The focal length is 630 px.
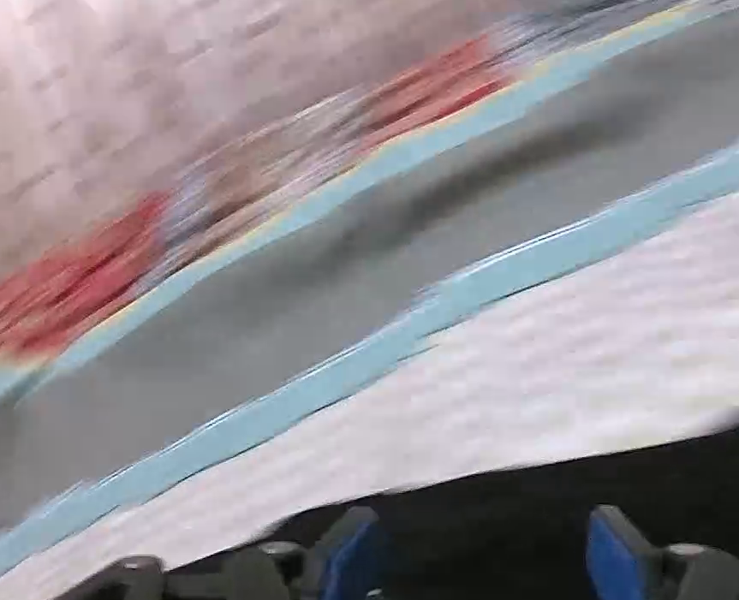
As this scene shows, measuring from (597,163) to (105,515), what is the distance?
61.1 centimetres

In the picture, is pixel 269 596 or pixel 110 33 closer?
pixel 269 596

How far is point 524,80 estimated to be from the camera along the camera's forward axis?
0.745m

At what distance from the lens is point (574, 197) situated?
58.4 centimetres

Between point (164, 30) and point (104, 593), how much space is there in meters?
1.469

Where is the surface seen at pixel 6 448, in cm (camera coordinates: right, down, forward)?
(-56.2, 20.1, 86.4)

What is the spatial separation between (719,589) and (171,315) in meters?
0.804

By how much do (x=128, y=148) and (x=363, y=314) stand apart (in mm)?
1036

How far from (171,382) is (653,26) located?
72.6 centimetres

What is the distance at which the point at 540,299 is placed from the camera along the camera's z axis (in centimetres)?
45.4

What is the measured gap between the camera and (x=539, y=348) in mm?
400

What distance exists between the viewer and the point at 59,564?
0.565m

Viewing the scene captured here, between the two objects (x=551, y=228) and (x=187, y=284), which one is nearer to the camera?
(x=551, y=228)

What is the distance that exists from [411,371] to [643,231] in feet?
0.664

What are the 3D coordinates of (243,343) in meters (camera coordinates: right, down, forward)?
(-0.146, 0.048, 0.746)

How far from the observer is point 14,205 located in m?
1.487

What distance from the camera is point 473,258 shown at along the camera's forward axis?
586 millimetres

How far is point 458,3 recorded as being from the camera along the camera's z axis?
1.312 metres

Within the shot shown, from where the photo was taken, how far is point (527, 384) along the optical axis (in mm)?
373

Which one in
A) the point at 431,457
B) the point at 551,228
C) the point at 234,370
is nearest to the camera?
the point at 431,457

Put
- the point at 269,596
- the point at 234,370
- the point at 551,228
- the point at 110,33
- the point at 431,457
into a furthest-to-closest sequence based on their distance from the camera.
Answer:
the point at 110,33 > the point at 234,370 > the point at 551,228 > the point at 431,457 > the point at 269,596

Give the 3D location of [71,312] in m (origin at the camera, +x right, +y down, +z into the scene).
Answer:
(-0.554, 0.009, 1.119)

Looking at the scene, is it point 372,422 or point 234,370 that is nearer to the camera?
point 372,422
